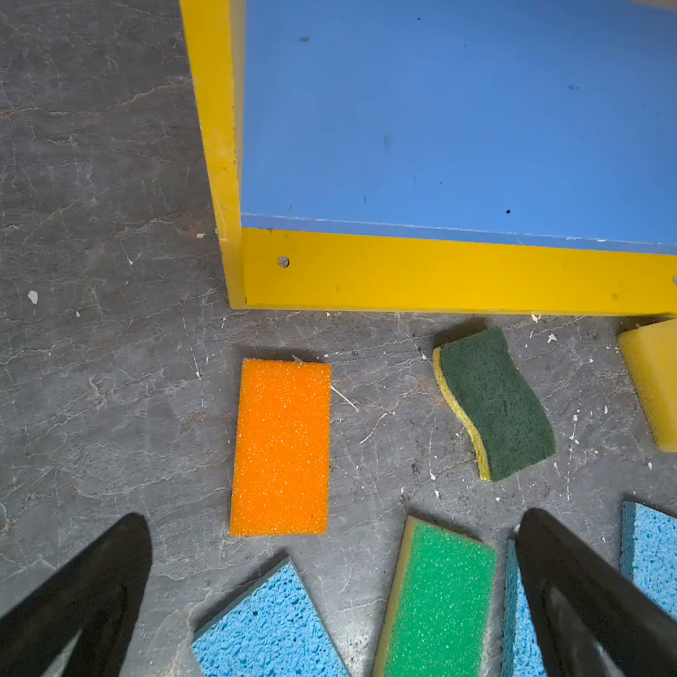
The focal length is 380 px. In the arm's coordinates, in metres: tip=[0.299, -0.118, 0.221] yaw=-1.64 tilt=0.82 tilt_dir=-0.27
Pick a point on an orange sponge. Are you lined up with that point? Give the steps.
Orange sponge: at (281, 445)
Where the gripper would land, going straight down: (281, 490)
Offset right in the image ≈ -0.002 m
Offset up in the image ≈ 0.029 m
Image right, in the arm's axes = (cos(yaw), sin(yaw)) = (cos(-1.64), sin(-1.64)) = (-0.069, -0.998)
Image up, in the arm's axes = (-sin(yaw), cos(yaw)) = (0.998, -0.069)
Move = offset right × image right + offset up × image up = -0.002 × (-0.069, -0.998) + 0.029 × (0.998, -0.069) = (0.029, 0.000) m
New position = tip + move = (0.299, -0.118) + (0.029, 0.000) = (0.328, -0.118) m
Length of the move = √(0.029² + 0.000²) = 0.029 m
Lined up (within 0.02 m)? 0.029 ≥ 0.02, so no
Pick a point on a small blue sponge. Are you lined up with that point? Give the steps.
Small blue sponge: at (266, 636)
Where the gripper would land, going straight down: (281, 490)
Offset right in the image ≈ -0.006 m
Offset up in the image ≈ -0.085 m
Image right, in the arm's axes = (cos(yaw), sin(yaw)) = (cos(-1.64), sin(-1.64)) = (-0.069, -0.998)
Image up, in the arm's axes = (-sin(yaw), cos(yaw)) = (0.998, -0.069)
Move = offset right × image right + offset up × image up = -0.006 × (-0.069, -0.998) + (-0.085) × (0.998, -0.069) = (-0.084, 0.012) m
New position = tip + move = (0.299, -0.118) + (-0.084, 0.012) = (0.215, -0.106) m
Length of the move = √((-0.084)² + 0.012²) = 0.085 m
Lined up (within 0.02 m)? 0.085 ≥ 0.02, so no
